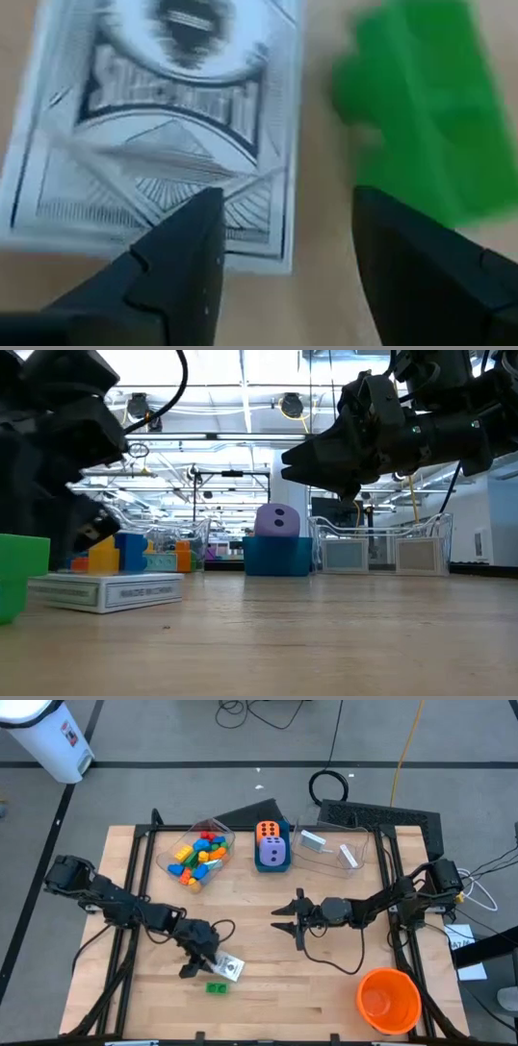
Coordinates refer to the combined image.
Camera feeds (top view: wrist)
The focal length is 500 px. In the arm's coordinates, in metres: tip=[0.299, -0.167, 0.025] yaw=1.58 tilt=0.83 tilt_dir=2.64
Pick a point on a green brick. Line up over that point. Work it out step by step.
Green brick: pixel (434, 123)
Spot straight below the gripper: (228, 219)
Gap right in the image ≈ 0.039 m
Gap up in the image ≈ 0.022 m
Image right, in the arm's axes = (cos(yaw), sin(yaw)) = (cos(1.58), sin(1.58)) = (-0.009, 1.000)
Image up, in the arm's axes = (-sin(yaw), cos(yaw)) = (-1.000, -0.009)
Move = gap right × image right + gap up × image up = 0.039 × (-0.009, 1.000) + 0.022 × (-1.000, -0.009) = (-0.022, 0.039) m
Goal = tip + move = (0.299, -0.167) + (-0.022, 0.039) = (0.277, -0.128) m
Length of the move = √((-0.022)² + 0.039²) = 0.045 m
Already lined up (within 0.02 m)? 0.045 ≥ 0.02, so no
